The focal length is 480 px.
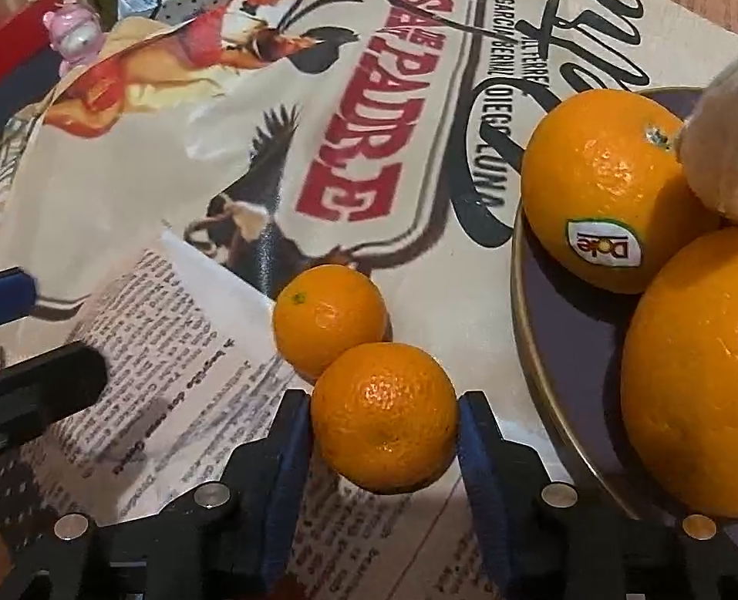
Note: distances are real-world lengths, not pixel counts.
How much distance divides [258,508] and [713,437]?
8.5cm

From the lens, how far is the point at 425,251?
0.512ft

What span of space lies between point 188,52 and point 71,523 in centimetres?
23.1

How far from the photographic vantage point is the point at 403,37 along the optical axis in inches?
9.09

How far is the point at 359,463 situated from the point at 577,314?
74 mm

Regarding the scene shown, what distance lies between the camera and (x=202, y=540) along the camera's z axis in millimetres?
67

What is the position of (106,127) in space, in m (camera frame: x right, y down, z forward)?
(-0.136, -0.088, 0.207)

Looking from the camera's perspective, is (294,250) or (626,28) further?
(626,28)

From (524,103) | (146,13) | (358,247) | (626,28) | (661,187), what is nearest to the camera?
(661,187)

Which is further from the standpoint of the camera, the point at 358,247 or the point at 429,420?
the point at 358,247

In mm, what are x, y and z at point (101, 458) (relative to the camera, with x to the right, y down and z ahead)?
(-86, 51, 130)

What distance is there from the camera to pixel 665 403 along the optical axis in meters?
0.08

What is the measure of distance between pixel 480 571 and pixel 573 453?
39 millimetres

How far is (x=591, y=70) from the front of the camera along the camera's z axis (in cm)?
21.3

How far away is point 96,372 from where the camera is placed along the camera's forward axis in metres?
0.11

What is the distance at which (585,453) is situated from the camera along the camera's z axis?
0.10m

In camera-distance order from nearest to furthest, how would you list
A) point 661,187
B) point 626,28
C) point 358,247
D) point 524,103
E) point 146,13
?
point 661,187 < point 358,247 < point 524,103 < point 626,28 < point 146,13

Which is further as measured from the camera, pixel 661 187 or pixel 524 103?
pixel 524 103

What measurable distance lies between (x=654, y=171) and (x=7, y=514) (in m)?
0.24

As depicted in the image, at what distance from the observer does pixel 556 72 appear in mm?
207

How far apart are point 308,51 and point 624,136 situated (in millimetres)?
175

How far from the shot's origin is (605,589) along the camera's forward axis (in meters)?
0.05

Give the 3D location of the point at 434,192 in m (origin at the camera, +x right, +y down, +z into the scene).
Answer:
(0.023, -0.039, 0.167)
